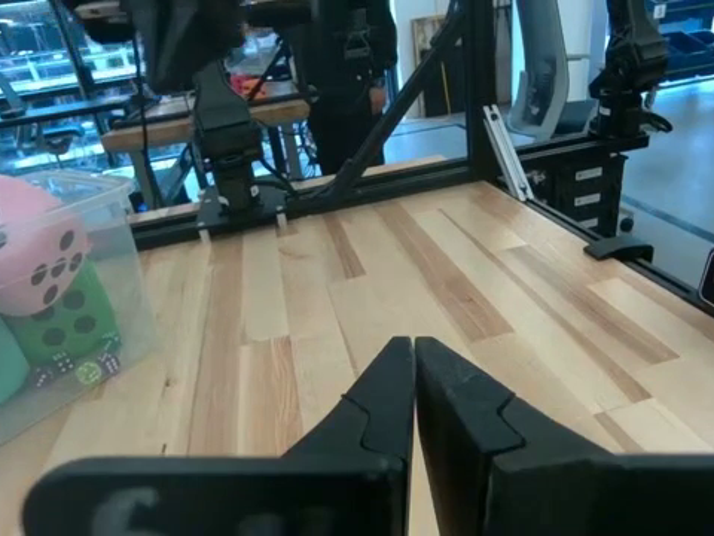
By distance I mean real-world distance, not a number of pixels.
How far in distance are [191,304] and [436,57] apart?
0.442m

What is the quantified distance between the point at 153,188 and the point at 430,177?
147.6 centimetres

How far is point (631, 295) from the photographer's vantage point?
39.8 cm

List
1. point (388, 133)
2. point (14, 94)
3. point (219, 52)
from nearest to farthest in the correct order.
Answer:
1. point (219, 52)
2. point (388, 133)
3. point (14, 94)

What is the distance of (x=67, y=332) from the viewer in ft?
1.231

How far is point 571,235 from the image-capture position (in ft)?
1.689

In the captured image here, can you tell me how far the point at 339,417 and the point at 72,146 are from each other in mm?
4518

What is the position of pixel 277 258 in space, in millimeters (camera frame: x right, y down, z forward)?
(-94, -11, 580)

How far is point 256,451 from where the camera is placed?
311 mm

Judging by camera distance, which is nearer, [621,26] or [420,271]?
[420,271]

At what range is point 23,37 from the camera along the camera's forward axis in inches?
151.20

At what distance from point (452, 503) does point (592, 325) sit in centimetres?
34.2

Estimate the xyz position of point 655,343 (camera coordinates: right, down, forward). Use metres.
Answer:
(0.218, 0.055, 0.342)

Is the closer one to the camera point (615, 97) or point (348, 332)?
point (348, 332)

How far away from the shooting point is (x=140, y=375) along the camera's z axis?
0.408 meters

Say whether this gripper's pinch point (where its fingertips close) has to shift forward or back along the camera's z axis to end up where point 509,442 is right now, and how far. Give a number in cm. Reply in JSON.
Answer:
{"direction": "back", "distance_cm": 4.9}

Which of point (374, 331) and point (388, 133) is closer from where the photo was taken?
point (374, 331)

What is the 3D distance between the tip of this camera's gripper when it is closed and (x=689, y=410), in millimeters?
265

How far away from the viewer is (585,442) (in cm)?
6.0

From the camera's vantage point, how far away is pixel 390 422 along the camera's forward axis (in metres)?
0.066

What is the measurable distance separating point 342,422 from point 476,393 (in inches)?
0.90

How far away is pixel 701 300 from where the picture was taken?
0.368 meters

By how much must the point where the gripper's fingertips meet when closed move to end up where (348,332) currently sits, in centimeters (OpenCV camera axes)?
(-2.1, 3.6, 30.8)

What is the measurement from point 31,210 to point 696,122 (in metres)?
4.313

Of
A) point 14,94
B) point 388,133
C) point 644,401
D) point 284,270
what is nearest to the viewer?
point 644,401

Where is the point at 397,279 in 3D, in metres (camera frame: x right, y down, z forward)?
(0.042, 0.011, 0.488)

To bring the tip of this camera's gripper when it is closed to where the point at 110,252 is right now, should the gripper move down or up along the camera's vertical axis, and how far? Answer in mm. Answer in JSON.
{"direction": "up", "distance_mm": 33}
